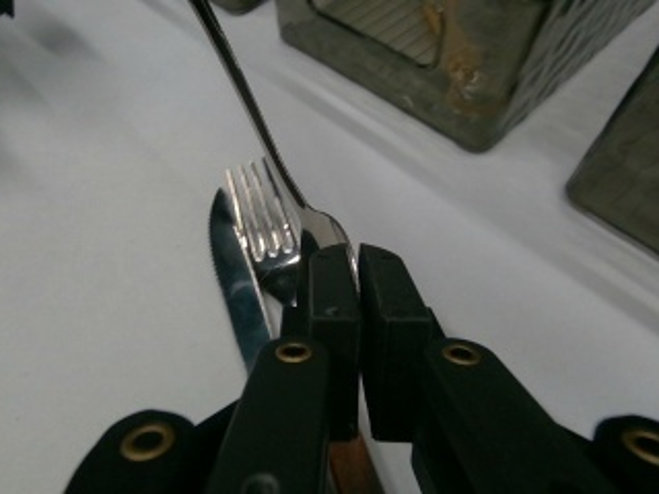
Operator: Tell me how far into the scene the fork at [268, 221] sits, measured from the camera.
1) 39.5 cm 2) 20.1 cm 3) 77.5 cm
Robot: 2
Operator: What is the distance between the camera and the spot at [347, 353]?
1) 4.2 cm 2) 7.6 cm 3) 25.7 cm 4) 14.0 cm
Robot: 2
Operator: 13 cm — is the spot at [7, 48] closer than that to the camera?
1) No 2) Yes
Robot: 1
